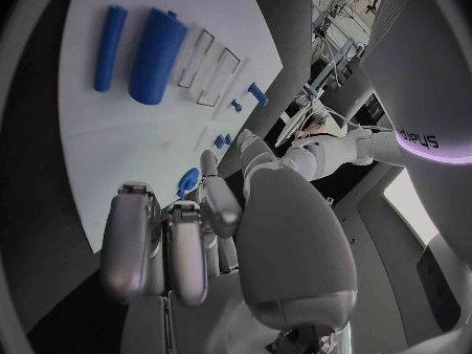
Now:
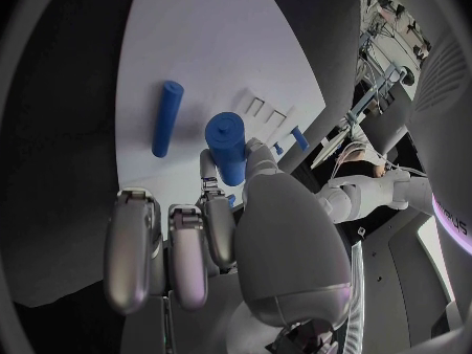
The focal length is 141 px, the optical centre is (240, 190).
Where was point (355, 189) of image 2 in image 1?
[318, 147]
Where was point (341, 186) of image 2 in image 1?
[305, 146]
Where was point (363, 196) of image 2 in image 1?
[327, 154]
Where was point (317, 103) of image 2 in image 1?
[274, 60]
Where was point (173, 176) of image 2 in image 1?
[120, 131]
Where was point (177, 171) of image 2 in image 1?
[125, 124]
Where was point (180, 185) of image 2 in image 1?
[130, 146]
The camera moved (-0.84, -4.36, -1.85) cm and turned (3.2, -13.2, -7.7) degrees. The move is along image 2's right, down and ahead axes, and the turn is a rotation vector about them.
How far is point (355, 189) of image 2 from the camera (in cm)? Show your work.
In image 1: (318, 147)
Lens distortion: too large to triangulate
Depth: about 34.0 cm
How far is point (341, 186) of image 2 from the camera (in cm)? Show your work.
In image 1: (305, 146)
Lens distortion: too large to triangulate
Depth: about 36.5 cm
